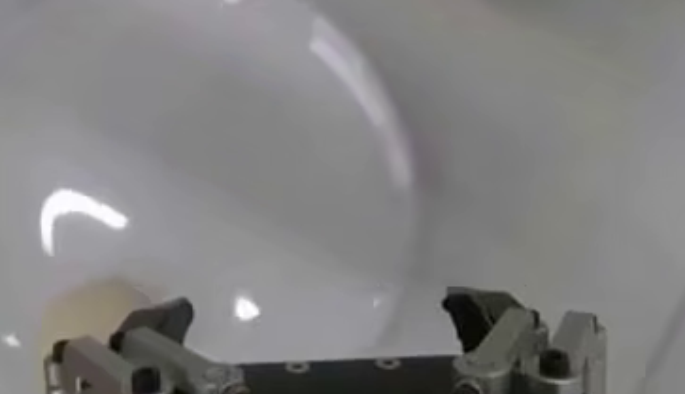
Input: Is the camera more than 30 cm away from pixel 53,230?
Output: yes
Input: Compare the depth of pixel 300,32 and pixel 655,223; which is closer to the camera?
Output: pixel 300,32
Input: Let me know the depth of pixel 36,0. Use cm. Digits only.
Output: 38.6
